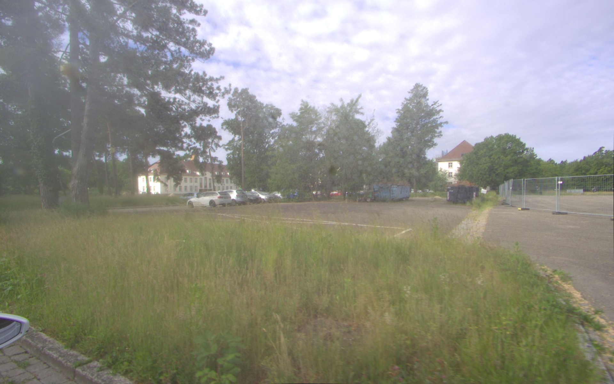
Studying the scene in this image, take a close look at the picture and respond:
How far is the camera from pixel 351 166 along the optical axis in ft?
95.7

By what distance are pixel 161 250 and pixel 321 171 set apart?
3018 centimetres

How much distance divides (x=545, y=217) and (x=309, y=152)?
21.9 meters

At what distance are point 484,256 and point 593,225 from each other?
10435 millimetres

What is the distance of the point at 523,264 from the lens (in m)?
5.49

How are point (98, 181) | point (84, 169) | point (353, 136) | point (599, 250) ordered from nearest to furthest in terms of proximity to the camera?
point (599, 250) < point (84, 169) < point (353, 136) < point (98, 181)

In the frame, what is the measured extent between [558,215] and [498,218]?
14.8ft

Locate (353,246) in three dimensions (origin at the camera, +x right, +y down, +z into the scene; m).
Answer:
(0.74, 0.76, 5.05)

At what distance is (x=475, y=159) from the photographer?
224 feet

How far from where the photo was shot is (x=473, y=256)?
5.59 metres

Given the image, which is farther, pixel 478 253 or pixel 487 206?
pixel 487 206

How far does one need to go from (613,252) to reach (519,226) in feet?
17.6

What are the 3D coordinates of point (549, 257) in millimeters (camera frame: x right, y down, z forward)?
(5398, 1276, 7001)

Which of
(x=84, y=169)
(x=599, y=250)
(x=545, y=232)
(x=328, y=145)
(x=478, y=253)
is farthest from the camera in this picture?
(x=328, y=145)

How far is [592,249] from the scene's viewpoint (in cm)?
776

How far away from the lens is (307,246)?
5415 millimetres

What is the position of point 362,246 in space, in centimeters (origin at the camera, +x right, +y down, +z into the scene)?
(86, 73, 488)

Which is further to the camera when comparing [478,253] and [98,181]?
[98,181]

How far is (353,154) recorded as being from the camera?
2980 centimetres

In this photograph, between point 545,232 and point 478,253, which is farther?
point 545,232

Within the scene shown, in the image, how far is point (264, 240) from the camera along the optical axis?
5860mm

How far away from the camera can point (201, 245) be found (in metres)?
5.49

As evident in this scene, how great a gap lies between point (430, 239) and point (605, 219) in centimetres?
1478
